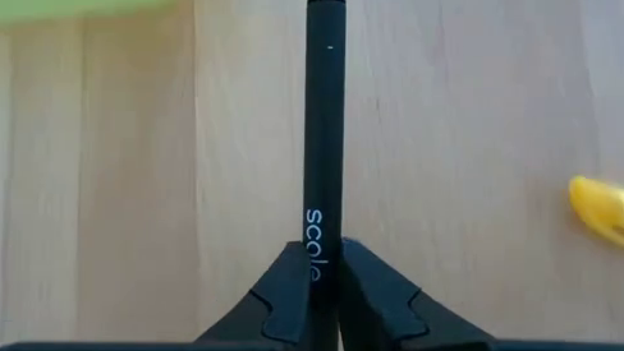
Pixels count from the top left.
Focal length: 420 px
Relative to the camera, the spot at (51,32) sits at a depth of 17 cm.
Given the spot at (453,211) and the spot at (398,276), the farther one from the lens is the spot at (453,211).
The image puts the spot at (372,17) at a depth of 16 cm.
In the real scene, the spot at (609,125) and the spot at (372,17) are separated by 9 cm, point to point.
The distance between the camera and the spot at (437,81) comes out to 15 cm.
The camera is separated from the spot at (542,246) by 14 cm.
